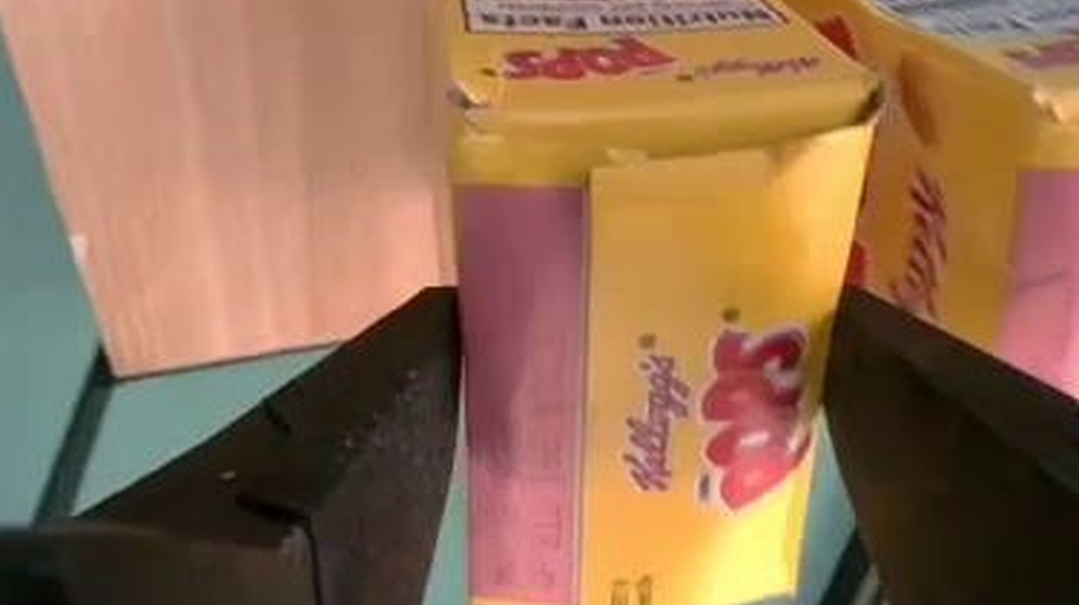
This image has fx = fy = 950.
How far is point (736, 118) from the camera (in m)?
0.091
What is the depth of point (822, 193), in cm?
9.3
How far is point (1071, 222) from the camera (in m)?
0.108
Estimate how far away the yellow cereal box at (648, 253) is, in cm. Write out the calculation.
True span: about 4.0 cm
Edge pixels: (456, 265), (851, 242)
Apparent span = sqrt((851 - 456)^2 + (265 - 242)^2) = 396 px
Depth = focal length * true span / apparent span = 950 * 4.0 / 396 = 9.6 cm
